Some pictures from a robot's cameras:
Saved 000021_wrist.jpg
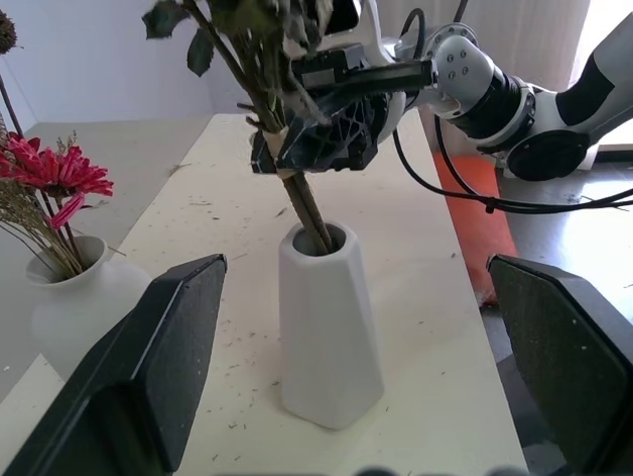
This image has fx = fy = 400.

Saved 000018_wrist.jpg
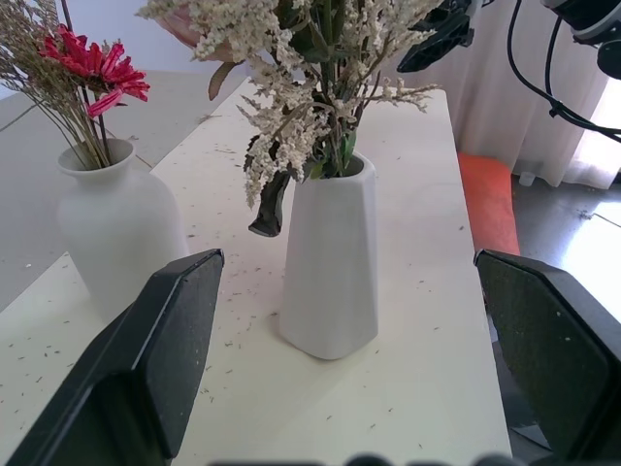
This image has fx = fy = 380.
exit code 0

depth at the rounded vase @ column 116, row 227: 233 mm
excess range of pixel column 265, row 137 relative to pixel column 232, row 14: 41 mm
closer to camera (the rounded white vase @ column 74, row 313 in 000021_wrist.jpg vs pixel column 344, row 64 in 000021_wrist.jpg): pixel column 344, row 64 in 000021_wrist.jpg
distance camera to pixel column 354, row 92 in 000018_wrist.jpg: 162 mm
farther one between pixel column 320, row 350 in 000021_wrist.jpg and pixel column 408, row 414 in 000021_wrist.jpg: pixel column 408, row 414 in 000021_wrist.jpg
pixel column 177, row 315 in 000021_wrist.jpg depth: 72 mm
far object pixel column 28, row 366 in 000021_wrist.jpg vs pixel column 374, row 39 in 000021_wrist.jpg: pixel column 28, row 366 in 000021_wrist.jpg
